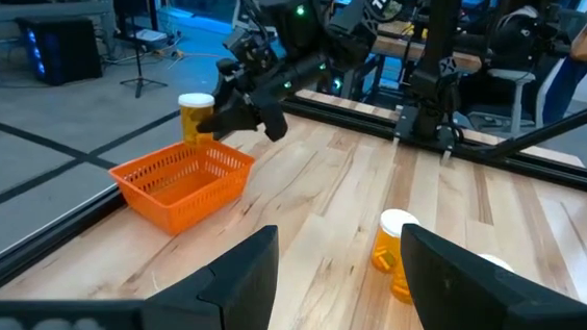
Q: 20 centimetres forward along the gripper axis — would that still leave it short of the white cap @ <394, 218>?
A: yes
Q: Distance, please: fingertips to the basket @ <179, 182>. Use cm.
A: 43
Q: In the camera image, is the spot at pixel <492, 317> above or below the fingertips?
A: below
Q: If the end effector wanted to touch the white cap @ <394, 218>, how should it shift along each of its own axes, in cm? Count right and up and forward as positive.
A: [8, -11, 25]
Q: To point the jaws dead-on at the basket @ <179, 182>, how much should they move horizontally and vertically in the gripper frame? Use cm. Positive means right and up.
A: [-20, -11]
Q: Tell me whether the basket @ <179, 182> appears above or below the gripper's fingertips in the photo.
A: above
